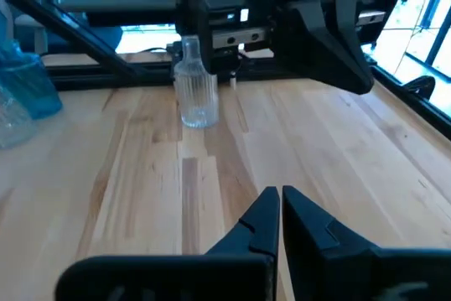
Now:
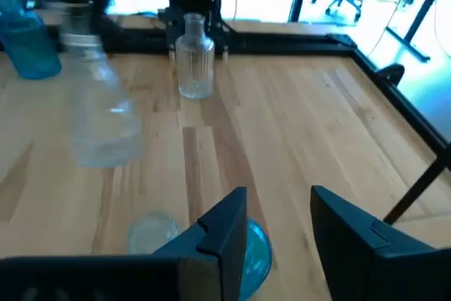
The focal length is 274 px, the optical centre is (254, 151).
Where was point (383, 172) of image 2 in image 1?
[428, 199]
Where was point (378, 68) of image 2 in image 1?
[404, 82]
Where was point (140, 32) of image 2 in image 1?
[145, 65]
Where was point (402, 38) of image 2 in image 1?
[423, 61]
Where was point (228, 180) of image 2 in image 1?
[232, 216]
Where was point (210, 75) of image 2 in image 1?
[214, 100]
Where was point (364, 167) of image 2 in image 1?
[402, 194]
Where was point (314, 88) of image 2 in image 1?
[333, 108]
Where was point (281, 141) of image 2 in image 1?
[296, 168]
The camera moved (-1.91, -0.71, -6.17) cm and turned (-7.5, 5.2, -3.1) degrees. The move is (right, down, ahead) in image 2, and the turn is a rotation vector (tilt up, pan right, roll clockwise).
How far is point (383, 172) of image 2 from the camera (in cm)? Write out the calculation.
Same point in image 1: (428, 199)
Lens distortion: small
Without the rotation = (428, 199) rotated by (7.5, -5.2, 3.1) degrees = (391, 169)
Shift in x = 391 - 383 = 8 px, too small to triangulate
Estimated depth: about 41.1 cm
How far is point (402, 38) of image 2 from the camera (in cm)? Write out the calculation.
Same point in image 1: (423, 61)
Lens distortion: small
Without the rotation = (423, 61) rotated by (7.5, -5.2, 3.1) degrees = (403, 34)
Shift in y = 34 - 38 = -4 px, too small to triangulate
Estimated depth: about 308.3 cm
